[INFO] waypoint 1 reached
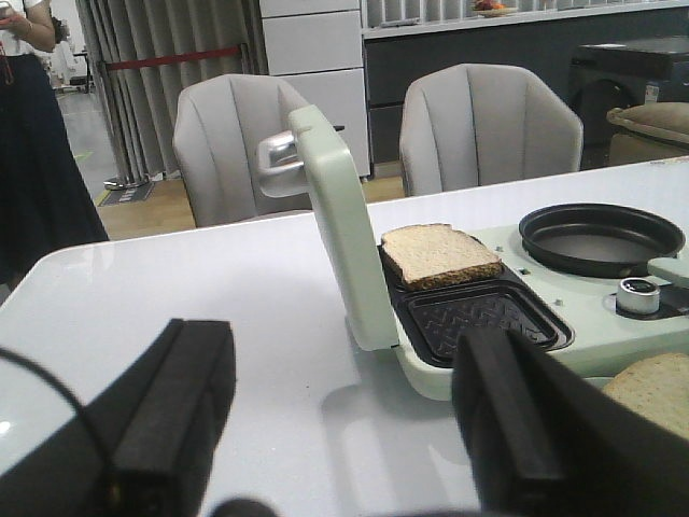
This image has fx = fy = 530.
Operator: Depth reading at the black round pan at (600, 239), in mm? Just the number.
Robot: 619
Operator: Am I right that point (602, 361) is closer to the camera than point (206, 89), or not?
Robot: yes
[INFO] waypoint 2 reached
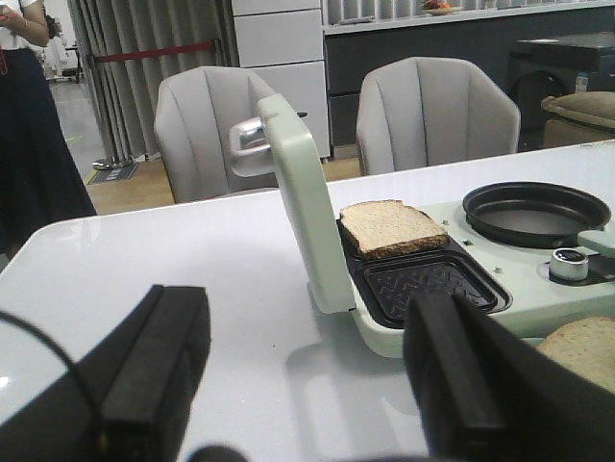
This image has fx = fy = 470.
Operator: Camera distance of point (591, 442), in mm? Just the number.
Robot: 65
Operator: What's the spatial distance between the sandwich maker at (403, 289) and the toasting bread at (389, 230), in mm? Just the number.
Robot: 103
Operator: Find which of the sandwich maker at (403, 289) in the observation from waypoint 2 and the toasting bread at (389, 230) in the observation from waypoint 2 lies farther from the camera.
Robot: toasting bread
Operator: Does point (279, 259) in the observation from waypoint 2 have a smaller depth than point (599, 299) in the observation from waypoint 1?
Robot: no
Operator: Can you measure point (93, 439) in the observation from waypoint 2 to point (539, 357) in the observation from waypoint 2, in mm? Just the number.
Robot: 72
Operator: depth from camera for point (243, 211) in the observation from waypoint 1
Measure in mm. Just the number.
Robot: 1787
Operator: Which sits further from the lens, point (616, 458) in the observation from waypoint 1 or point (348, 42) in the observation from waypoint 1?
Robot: point (348, 42) in the observation from waypoint 1
